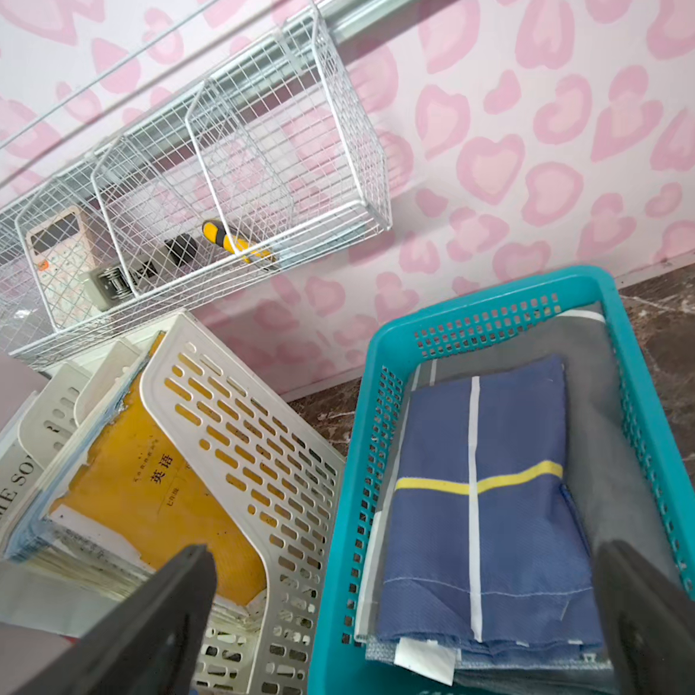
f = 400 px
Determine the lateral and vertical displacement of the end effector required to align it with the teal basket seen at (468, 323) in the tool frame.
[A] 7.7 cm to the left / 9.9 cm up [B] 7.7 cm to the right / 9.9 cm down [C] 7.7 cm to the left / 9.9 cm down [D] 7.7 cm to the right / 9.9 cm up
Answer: [B]
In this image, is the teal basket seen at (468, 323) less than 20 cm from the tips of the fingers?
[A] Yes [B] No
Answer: [B]
